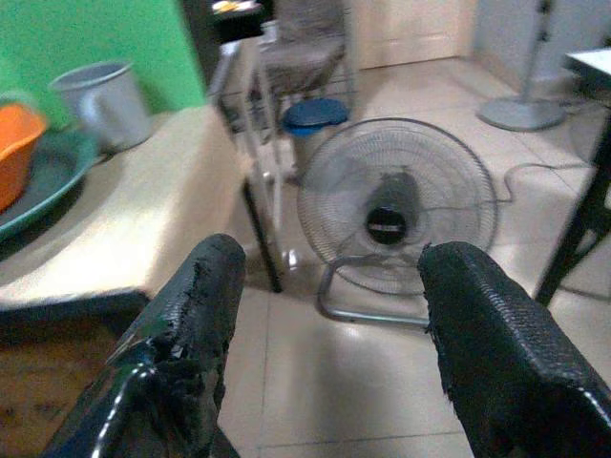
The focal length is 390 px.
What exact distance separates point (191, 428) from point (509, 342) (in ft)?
0.18

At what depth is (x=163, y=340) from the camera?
0.06m

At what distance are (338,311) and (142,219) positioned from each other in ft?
2.34

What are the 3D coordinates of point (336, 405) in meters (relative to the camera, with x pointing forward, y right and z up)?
(0.816, 0.063, -0.385)

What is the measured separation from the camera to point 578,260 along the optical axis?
60.6cm

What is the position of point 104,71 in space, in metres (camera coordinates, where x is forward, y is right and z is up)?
(0.416, -0.222, 0.169)

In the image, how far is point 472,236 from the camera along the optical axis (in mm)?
769

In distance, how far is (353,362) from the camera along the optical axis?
870 millimetres

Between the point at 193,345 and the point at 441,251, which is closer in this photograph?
the point at 193,345

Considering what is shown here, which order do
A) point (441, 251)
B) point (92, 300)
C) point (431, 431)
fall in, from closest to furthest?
point (441, 251)
point (92, 300)
point (431, 431)

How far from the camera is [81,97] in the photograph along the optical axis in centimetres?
36.4

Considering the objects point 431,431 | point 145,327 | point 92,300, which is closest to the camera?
point 145,327

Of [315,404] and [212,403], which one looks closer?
[212,403]

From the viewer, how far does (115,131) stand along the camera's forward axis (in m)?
0.40

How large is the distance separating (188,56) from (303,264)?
0.76 metres

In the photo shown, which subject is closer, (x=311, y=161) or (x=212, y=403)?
(x=212, y=403)

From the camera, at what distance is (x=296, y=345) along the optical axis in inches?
36.39

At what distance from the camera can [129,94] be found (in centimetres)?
40.3

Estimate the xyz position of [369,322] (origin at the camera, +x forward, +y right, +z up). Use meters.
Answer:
(0.925, 0.152, -0.237)

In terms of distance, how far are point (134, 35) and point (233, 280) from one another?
44.9cm

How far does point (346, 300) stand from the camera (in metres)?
0.99

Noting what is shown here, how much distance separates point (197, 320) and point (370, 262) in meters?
0.84

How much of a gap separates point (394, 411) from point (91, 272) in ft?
2.36
